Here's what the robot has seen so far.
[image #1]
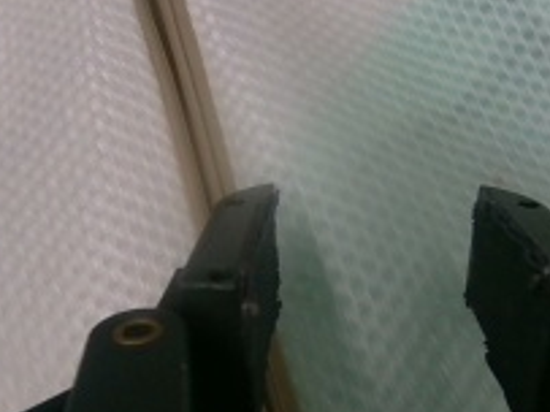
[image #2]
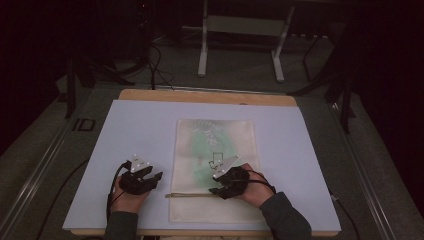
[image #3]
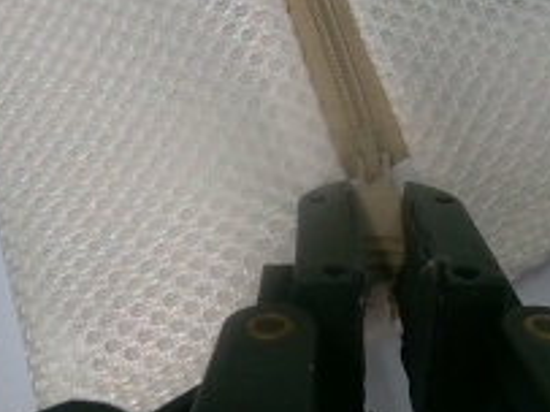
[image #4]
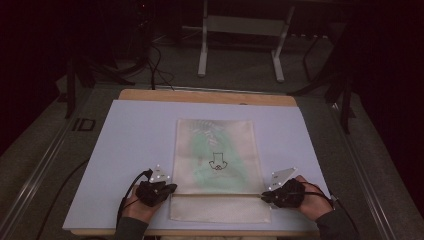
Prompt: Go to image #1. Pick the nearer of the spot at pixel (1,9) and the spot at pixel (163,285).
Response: the spot at pixel (163,285)

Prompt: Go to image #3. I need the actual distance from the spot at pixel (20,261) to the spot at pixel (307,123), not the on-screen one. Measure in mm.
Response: approximately 70 millimeters

